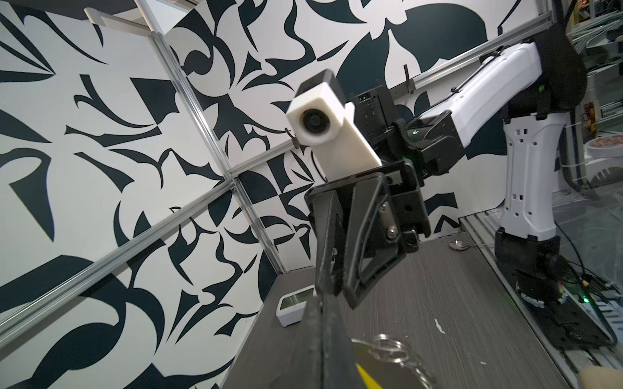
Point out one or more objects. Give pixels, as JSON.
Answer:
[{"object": "rings", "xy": [388, 347]}]

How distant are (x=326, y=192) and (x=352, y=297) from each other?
8.6 centimetres

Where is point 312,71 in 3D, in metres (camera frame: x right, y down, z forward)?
(-0.022, -0.336, 0.681)

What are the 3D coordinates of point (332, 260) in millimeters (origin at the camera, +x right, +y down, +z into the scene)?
(8, 45, 140)

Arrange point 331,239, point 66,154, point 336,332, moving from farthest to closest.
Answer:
point 66,154, point 331,239, point 336,332

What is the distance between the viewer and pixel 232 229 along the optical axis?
818 mm

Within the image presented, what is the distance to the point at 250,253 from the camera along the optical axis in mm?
863

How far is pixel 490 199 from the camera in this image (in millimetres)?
694

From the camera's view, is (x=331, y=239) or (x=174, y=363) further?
(x=174, y=363)

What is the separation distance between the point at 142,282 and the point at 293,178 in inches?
19.96

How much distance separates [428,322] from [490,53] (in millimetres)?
636

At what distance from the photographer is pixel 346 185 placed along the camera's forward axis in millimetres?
178

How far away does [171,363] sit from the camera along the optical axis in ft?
1.72

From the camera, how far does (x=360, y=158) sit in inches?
7.05

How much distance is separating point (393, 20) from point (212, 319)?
0.95 metres

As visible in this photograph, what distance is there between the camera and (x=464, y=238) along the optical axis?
651 millimetres

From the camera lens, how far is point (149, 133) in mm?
635
